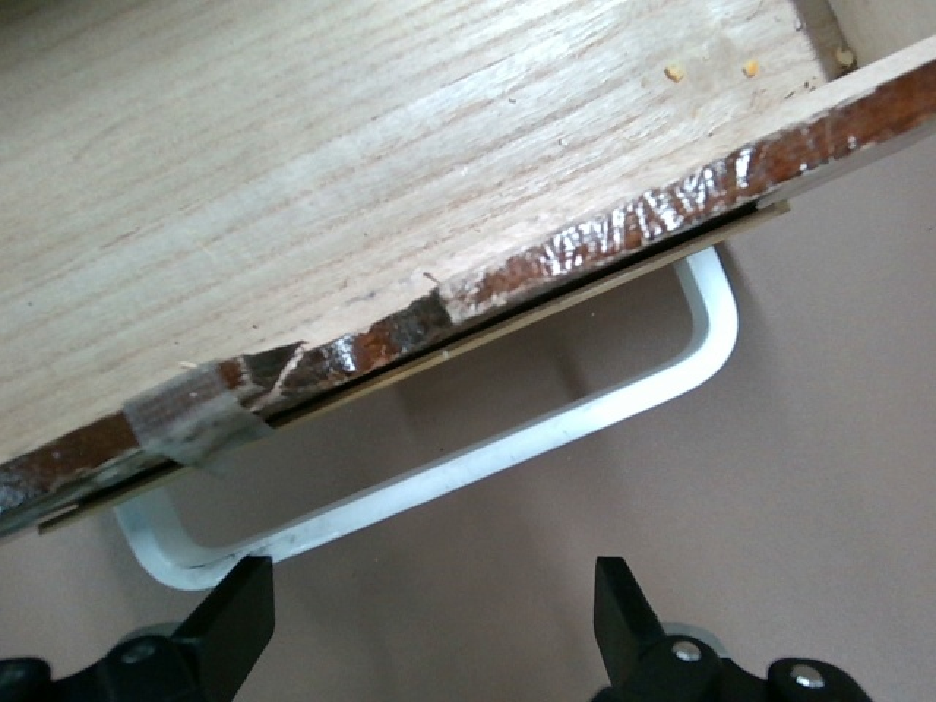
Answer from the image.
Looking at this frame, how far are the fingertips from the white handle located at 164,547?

7.4 centimeters

